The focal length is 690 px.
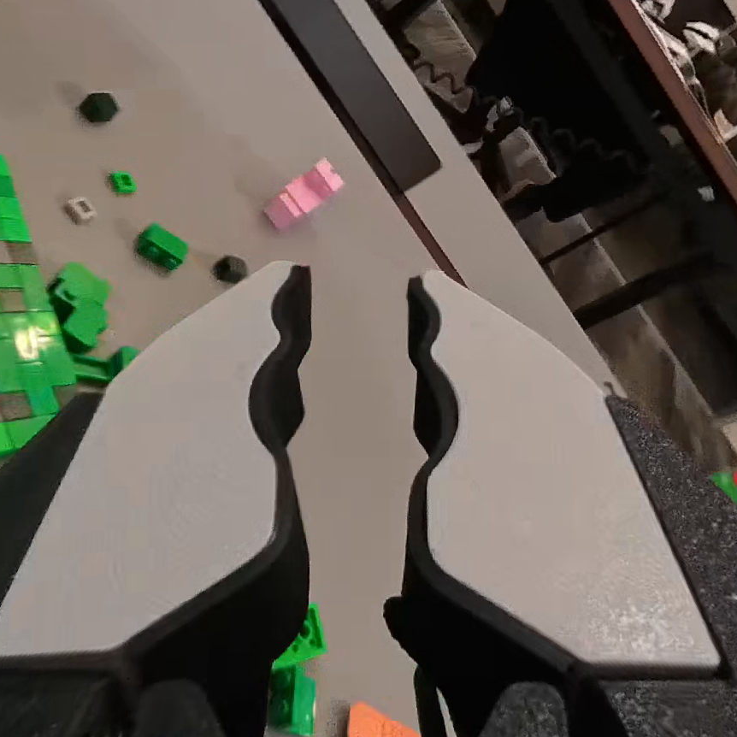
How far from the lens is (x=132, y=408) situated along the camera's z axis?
91 mm

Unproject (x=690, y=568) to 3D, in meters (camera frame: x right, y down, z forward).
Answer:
(0.033, 0.020, 0.073)

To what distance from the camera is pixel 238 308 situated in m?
0.111

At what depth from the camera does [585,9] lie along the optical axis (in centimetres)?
152.6

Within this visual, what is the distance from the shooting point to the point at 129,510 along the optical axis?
77 millimetres

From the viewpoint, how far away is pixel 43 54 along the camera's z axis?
25.4 cm

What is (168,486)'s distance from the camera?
0.080 meters

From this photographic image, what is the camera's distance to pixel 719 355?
3971 mm

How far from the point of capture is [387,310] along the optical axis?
369 mm

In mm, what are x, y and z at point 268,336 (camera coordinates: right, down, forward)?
(-16, -5, 104)

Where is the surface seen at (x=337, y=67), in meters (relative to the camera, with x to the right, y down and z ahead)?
(-0.023, -0.206, 0.456)

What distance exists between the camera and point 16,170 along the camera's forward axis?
0.733 feet
